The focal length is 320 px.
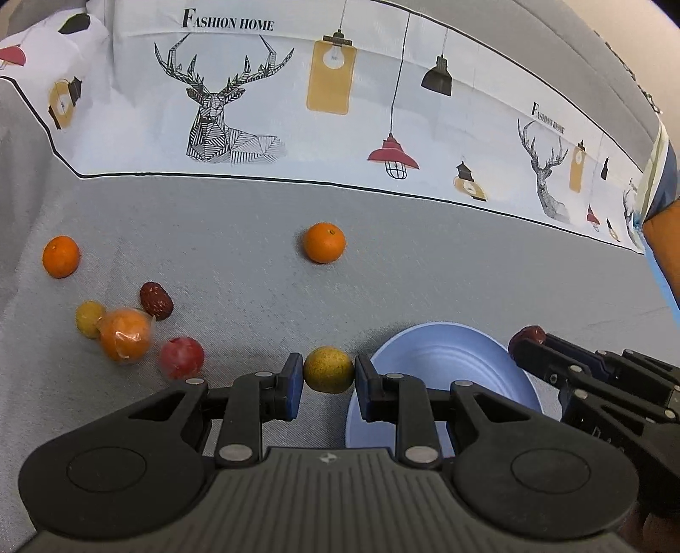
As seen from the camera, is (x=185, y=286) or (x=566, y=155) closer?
(x=185, y=286)

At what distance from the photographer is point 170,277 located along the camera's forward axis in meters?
0.244

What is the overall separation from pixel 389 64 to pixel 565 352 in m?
0.430

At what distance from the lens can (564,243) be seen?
48.5 cm

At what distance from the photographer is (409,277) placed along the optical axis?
12.55 inches

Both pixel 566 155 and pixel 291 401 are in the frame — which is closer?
pixel 291 401

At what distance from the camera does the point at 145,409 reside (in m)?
0.072

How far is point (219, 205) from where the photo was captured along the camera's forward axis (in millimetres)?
303

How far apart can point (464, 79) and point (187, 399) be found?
55.7 centimetres

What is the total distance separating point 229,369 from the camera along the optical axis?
0.219m

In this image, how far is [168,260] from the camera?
0.253 m

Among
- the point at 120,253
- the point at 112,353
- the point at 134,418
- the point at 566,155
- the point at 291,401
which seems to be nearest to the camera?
the point at 134,418

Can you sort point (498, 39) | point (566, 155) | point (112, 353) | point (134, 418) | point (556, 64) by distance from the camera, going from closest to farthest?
1. point (134, 418)
2. point (112, 353)
3. point (498, 39)
4. point (556, 64)
5. point (566, 155)

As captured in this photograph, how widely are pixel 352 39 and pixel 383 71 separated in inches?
2.61

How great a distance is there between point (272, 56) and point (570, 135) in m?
0.646

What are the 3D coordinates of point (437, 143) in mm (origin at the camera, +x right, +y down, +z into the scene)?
(168, -222, 445)

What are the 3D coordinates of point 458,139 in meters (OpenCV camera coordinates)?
(0.210, -0.239, 0.452)

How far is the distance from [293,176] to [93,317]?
265 millimetres

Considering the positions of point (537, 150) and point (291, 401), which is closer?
point (291, 401)

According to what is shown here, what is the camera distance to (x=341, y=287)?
0.290 m

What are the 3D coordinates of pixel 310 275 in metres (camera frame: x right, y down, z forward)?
(-0.018, -0.009, 0.290)

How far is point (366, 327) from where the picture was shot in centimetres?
27.3

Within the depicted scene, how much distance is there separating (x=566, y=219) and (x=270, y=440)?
70.7 cm
